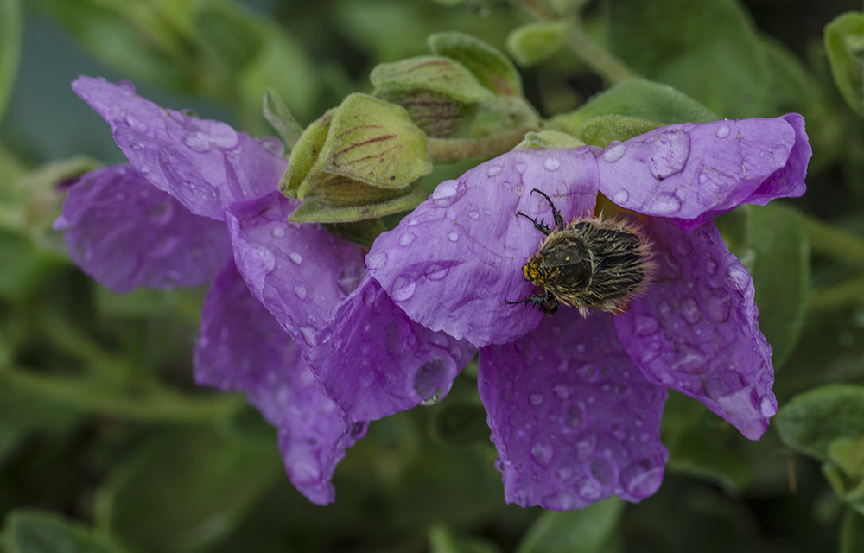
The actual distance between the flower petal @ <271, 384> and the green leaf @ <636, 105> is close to 4.9 centimeters.
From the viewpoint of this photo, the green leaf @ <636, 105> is 13.1 centimeters away.
